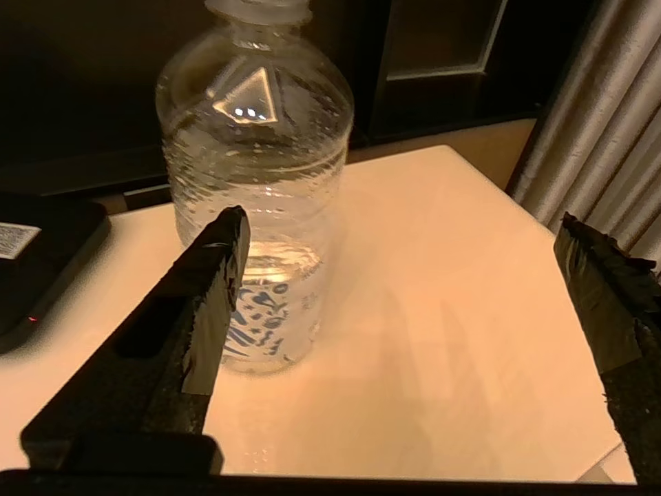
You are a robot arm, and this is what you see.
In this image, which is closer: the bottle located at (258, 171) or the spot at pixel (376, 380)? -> The nearer one is the bottle located at (258, 171).
